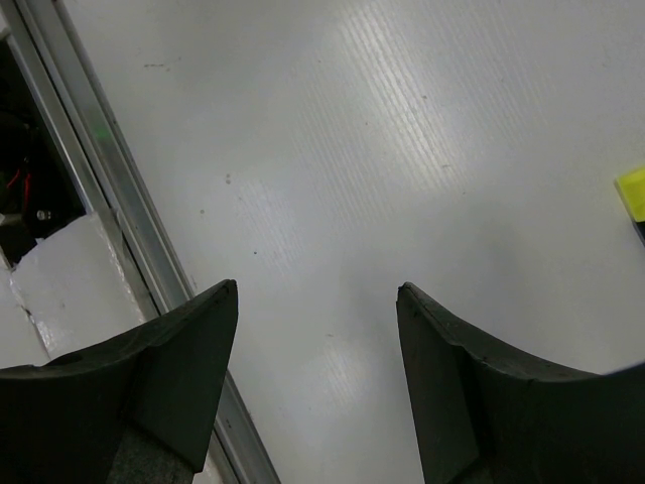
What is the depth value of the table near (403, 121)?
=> It's roughly 30.5 cm from the lens.
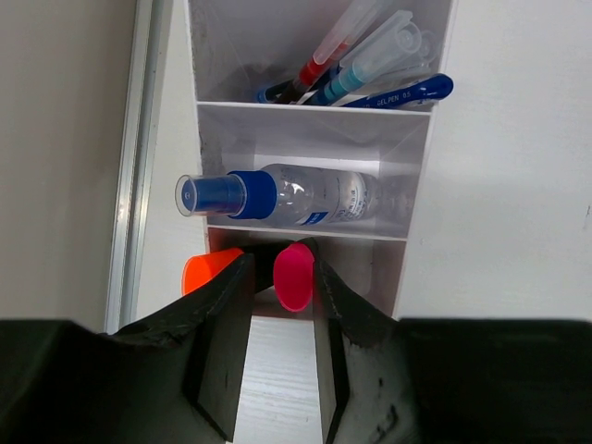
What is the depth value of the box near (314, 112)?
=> It's roughly 14.4 cm from the lens.
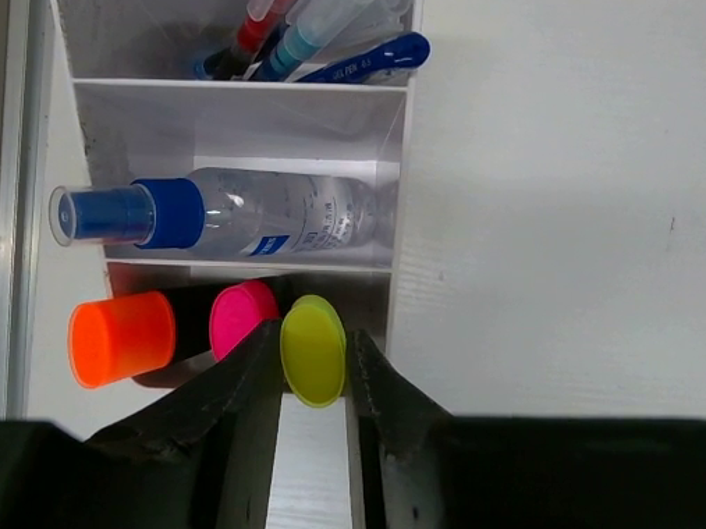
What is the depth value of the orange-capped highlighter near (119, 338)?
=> It's roughly 16.2 cm from the lens.
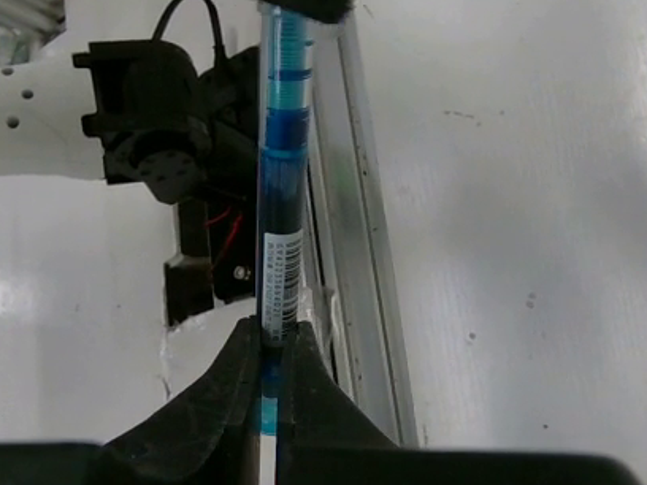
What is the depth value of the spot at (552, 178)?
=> It's roughly 36.6 cm from the lens.
